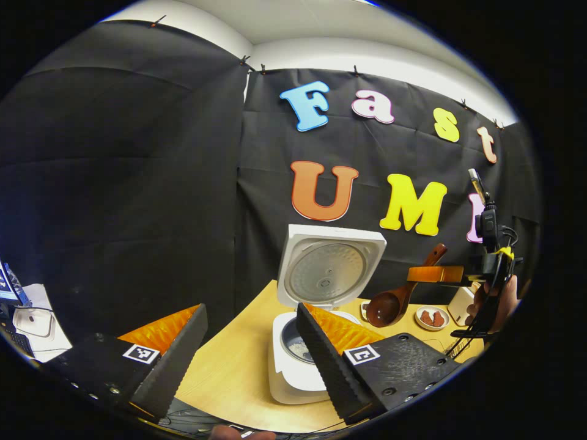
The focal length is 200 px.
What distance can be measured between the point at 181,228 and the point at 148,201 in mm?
183

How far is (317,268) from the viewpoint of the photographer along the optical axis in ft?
1.344

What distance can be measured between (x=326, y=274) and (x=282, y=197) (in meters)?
0.578

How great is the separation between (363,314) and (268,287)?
41.1 centimetres

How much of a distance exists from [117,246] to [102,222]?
108 millimetres

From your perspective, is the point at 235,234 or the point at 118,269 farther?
the point at 235,234

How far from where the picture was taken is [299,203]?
0.914 metres

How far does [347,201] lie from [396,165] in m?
0.320

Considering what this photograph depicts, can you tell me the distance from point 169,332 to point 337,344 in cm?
9.6

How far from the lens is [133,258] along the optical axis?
488mm

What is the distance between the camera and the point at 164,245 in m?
0.601

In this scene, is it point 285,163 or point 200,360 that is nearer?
point 200,360

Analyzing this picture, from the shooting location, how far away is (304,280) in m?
0.418

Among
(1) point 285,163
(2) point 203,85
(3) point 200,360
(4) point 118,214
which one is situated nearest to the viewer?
(3) point 200,360

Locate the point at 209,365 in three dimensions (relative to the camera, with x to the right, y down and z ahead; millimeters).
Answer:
(-175, 393, 306)

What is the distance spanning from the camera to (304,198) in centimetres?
91.0

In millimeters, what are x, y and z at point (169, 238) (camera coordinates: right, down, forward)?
(-457, 80, 618)

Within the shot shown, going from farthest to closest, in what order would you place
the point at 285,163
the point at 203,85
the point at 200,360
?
the point at 285,163 > the point at 203,85 > the point at 200,360

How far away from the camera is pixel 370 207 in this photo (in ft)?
2.823

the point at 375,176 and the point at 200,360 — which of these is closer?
the point at 200,360

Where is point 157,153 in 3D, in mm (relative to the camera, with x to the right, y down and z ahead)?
(-454, -266, 514)

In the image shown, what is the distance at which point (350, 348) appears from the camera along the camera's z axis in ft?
0.260

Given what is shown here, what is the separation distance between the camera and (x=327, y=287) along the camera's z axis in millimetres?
437
